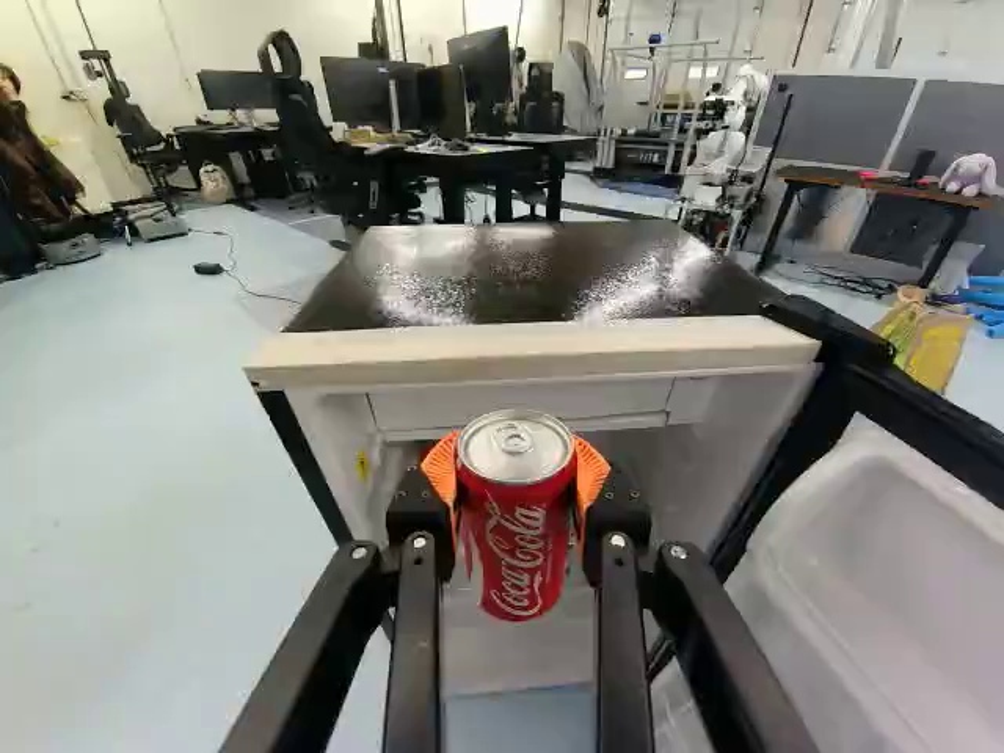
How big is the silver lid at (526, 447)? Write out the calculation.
Real size: about 5.4 cm
Edge pixels: (458, 447), (573, 447)
Size in pixels = 573 - 458 = 115 px
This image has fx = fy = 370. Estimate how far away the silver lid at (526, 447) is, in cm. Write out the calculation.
Depth = focal length * real size / size in pixels = 370 * 5.4 / 115 = 17.4 cm
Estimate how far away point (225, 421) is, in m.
1.375
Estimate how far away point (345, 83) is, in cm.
219.1
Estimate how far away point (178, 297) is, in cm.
227.5
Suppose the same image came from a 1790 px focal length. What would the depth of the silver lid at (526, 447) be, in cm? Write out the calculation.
Depth = focal length * real size / size in pixels = 1790 * 5.4 / 115 = 84.1 cm
